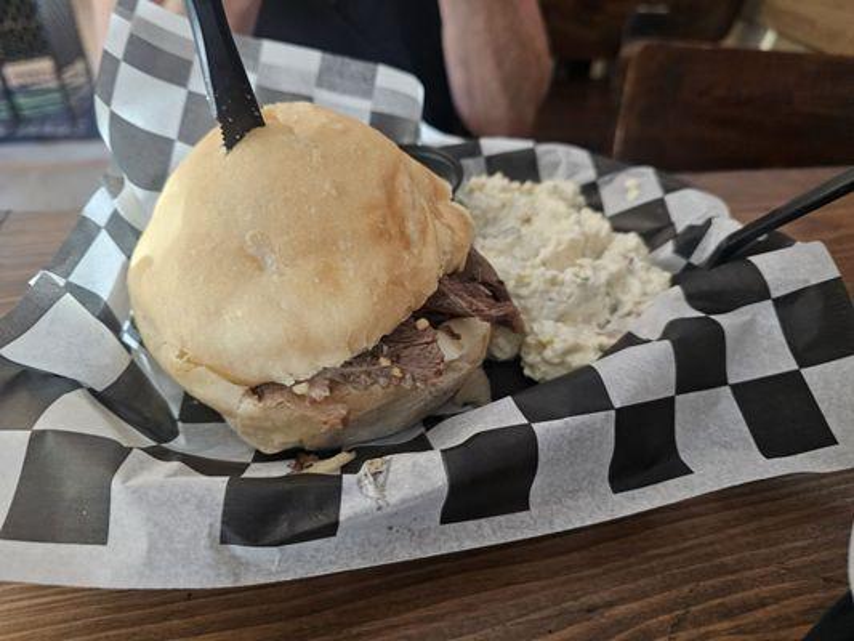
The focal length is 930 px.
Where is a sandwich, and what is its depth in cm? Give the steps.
Pixel: (314, 282)
Endpoints: (151, 221), (484, 350)
Size in the image = sqrt((484 - 151)^2 + (350 - 221)^2) = 357 px
True size: about 11.2 cm
Depth = focal length * true size / size in the image = 930 * 11.2 / 357 = 29.2 cm
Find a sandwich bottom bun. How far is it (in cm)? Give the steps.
Pixel: (345, 399)
Endpoints: (191, 393), (486, 380)
Size in the image = sqrt((486 - 191)^2 + (393 - 380)^2) = 295 px
True size: about 9.3 cm
Depth = focal length * true size / size in the image = 930 * 9.3 / 295 = 29.3 cm
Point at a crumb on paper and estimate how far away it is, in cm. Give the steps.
Pixel: (321, 463)
Endpoints: (292, 465), (354, 457)
Size in the image = sqrt((354 - 292)^2 + (465 - 457)^2) = 63 px
True size: about 2.0 cm
Depth = focal length * true size / size in the image = 930 * 2.0 / 63 = 29.5 cm
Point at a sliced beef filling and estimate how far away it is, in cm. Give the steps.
Pixel: (415, 337)
Endpoints: (258, 398), (505, 289)
Size in the image = sqrt((505 - 258)^2 + (398 - 289)^2) = 270 px
True size: about 8.7 cm
Depth = focal length * true size / size in the image = 930 * 8.7 / 270 = 30.0 cm
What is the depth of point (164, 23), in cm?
38.2
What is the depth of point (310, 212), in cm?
28.7
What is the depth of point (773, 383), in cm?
30.9
